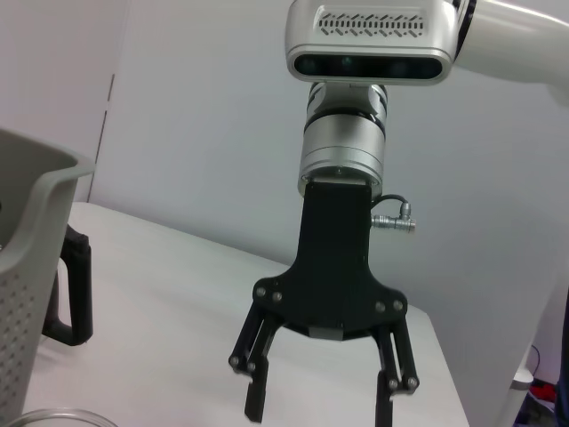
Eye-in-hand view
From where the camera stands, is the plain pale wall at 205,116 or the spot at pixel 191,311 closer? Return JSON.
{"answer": "spot at pixel 191,311"}
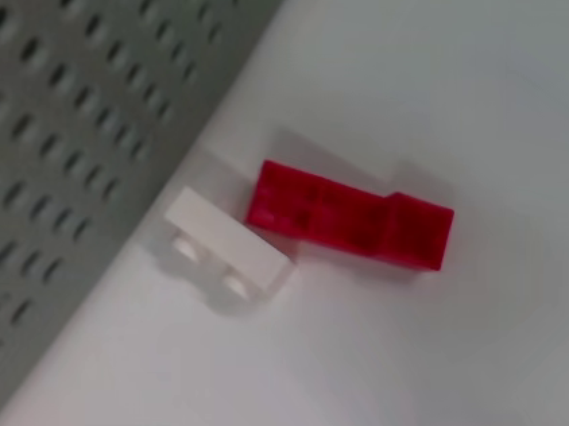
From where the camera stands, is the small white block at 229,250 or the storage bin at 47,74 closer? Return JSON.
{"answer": "storage bin"}
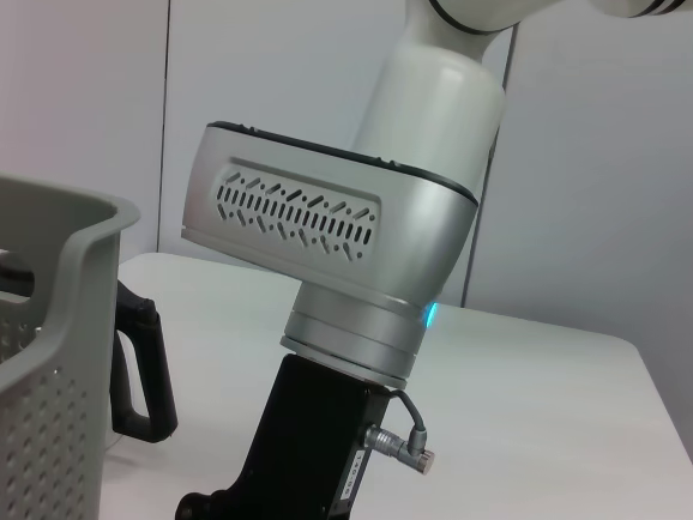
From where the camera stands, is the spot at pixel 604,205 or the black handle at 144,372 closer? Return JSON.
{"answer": "black handle at 144,372"}
